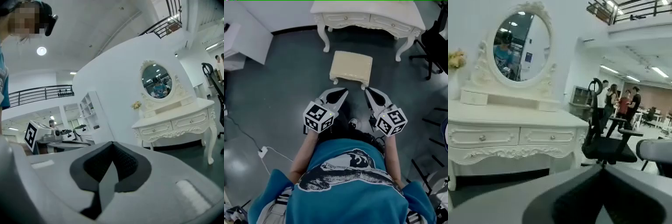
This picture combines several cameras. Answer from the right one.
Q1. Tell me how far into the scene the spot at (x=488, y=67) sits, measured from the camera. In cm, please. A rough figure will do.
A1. ~97 centimeters.

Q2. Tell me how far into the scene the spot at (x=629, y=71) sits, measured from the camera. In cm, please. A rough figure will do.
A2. ~441 centimeters.

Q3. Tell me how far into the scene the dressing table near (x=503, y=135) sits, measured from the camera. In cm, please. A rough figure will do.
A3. ~78 centimeters.

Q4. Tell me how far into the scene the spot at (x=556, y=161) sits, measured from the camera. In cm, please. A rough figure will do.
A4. ~145 centimeters.

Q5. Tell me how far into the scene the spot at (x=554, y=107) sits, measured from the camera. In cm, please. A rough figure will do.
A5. ~117 centimeters.

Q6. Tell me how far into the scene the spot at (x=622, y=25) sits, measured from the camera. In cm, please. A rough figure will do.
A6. ~272 centimeters.

